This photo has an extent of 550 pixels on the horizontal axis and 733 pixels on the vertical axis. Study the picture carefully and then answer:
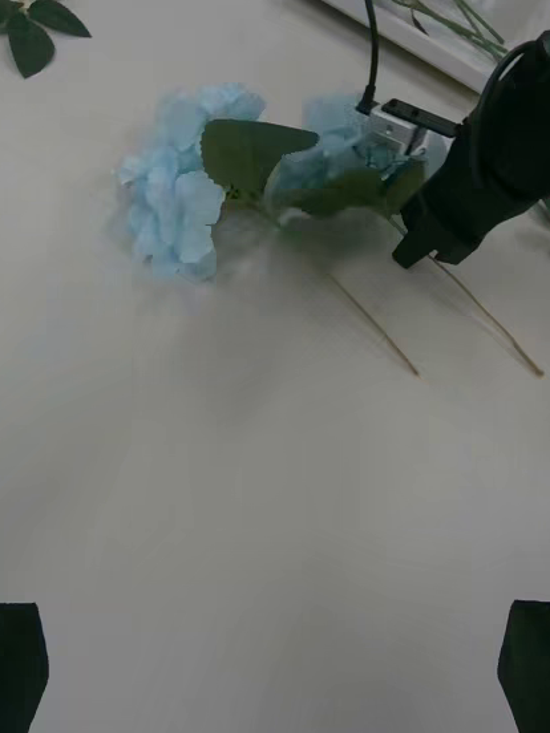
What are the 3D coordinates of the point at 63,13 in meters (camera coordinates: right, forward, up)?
(-0.207, 0.499, 0.345)

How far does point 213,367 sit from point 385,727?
0.802ft

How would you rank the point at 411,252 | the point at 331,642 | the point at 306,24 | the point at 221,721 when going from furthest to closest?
the point at 306,24
the point at 411,252
the point at 331,642
the point at 221,721

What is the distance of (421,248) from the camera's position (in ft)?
1.39

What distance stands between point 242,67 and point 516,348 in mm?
413

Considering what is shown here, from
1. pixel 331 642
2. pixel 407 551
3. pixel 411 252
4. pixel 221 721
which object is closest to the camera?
pixel 221 721

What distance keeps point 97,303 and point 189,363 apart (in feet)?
0.26

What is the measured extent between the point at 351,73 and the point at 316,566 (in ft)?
1.87

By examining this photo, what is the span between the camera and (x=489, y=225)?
1.236ft

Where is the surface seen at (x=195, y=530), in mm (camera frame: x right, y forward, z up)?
(-48, 317, -99)

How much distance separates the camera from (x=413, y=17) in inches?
27.90

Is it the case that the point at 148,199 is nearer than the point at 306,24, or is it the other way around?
the point at 148,199

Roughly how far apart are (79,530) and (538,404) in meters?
0.38

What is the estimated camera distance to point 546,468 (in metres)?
0.42

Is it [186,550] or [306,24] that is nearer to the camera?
[186,550]

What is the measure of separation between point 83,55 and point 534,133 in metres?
0.42

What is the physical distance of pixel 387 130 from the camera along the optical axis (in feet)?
1.35

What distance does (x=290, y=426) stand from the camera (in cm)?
36.9

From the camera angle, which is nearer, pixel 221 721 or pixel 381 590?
pixel 221 721

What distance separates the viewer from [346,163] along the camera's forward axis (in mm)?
442

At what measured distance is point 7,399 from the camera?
31.9 centimetres

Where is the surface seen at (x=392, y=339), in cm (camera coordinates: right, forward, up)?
(9.9, 43.8, 2.3)

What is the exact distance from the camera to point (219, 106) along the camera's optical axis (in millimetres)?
386
